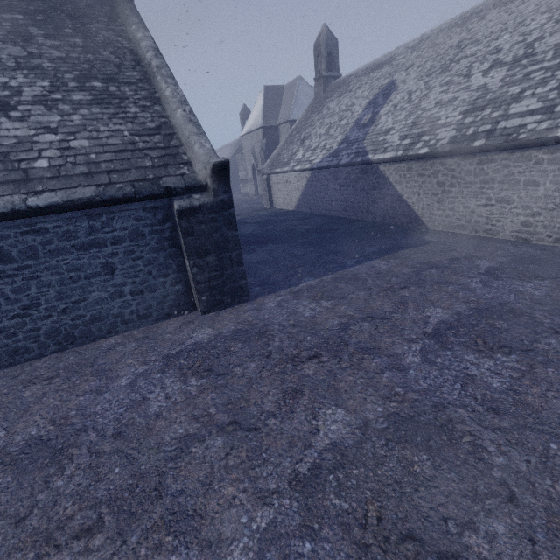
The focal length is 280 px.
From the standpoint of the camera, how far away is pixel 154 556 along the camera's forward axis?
7.95 ft

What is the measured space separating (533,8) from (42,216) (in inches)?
696

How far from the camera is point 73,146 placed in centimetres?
571

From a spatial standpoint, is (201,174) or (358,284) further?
(358,284)

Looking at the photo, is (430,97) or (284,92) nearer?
(430,97)

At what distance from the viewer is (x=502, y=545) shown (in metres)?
2.22

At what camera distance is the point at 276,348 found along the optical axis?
5027 mm

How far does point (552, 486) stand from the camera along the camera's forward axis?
255 cm

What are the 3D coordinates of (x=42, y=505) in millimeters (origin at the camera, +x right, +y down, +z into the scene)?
(-2496, 2367, 2941)

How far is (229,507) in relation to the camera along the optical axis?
271 cm

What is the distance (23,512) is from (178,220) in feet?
15.4

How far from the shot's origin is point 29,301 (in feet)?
17.6

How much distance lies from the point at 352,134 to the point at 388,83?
3.50 metres

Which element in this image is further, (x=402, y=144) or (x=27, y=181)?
(x=402, y=144)

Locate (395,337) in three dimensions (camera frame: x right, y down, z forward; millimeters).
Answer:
(2023, 1007, 4922)

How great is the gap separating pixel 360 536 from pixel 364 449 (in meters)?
0.82

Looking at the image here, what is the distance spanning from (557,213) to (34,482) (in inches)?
482

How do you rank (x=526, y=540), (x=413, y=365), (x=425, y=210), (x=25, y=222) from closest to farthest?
(x=526, y=540) → (x=413, y=365) → (x=25, y=222) → (x=425, y=210)

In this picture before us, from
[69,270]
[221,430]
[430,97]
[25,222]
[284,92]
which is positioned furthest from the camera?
[284,92]

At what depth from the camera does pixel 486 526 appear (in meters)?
2.34

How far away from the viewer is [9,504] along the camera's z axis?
2.99 m

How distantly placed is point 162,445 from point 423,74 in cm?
1787

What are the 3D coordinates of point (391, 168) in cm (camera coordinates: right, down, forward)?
(493, -493, 1238)
